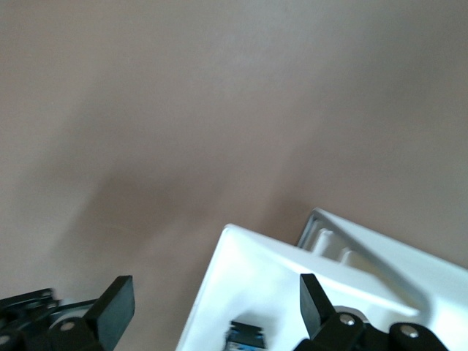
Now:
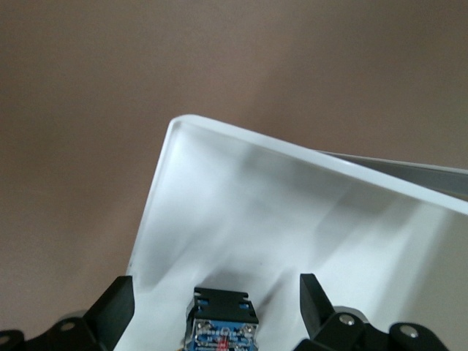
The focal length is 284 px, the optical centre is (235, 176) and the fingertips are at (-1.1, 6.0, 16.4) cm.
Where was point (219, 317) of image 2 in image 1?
[244, 342]
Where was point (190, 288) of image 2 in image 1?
[227, 322]
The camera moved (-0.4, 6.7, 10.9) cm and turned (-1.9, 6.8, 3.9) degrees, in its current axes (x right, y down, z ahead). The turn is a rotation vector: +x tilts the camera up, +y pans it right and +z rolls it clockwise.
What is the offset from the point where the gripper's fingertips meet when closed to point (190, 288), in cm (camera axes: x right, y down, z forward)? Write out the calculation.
In image 1: (227, 322)
Lens distortion: small
Corrected for the turn = (227, 322) rotated by (1.9, -6.8, -3.9) degrees = (203, 313)
Disparity in y = 313 - 288 = 25 px
Pixels from centre = 313 - 176 = 137 px
Depth = (focal length * move down - pixels from centre * move ahead) / disparity = (284 * 6.7 - 137 * 10.9) / 25 = (1902.8 - 1493.3) / 25 = 409.5 / 25 = 16.4 cm
Right of the camera = (x - centre x) * depth / focal length = (190 - 235) * 16.4 / 284 = -2.6 cm
Down from the camera = (y - centre y) * depth / focal length = (288 - 176) * 16.4 / 284 = 6.5 cm
From the fingertips = (right, down, depth) - fingertips = (-2.6, 6.5, 16.4) - (-1.1, 6.0, 16.4) = (-1.5, 0.5, 0.0) cm
Is that point where the fingertips would close? yes
